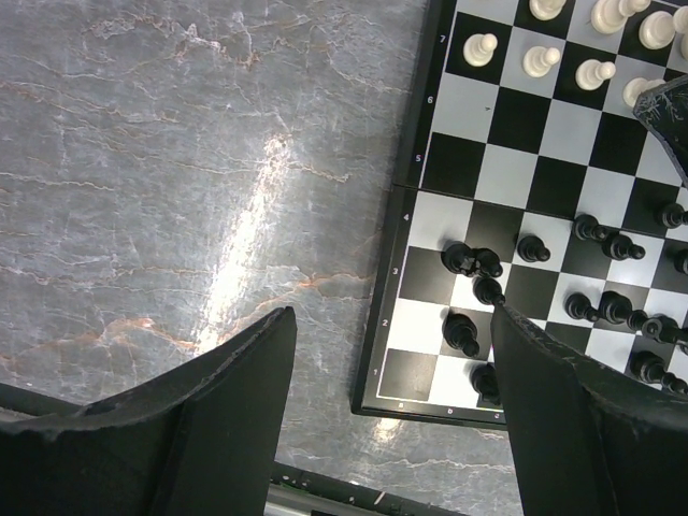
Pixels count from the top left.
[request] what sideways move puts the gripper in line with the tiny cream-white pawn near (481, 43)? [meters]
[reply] My estimate is 0.045 m right.
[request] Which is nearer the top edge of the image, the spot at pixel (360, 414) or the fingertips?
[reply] The fingertips are closer to the top edge than the spot at pixel (360, 414).
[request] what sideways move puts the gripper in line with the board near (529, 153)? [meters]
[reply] My estimate is 0.077 m right.
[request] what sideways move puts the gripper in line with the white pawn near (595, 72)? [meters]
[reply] My estimate is 0.110 m right.
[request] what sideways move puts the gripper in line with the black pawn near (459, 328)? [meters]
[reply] My estimate is 0.038 m right.
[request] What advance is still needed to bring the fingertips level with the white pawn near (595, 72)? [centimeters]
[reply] 15.9 cm in the pointing direction.
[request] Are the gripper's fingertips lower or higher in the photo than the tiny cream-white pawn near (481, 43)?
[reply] In the photo, the gripper's fingertips appear lower than the tiny cream-white pawn near (481, 43).
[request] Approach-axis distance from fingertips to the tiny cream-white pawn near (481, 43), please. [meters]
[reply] 0.160 m from the fingertips.
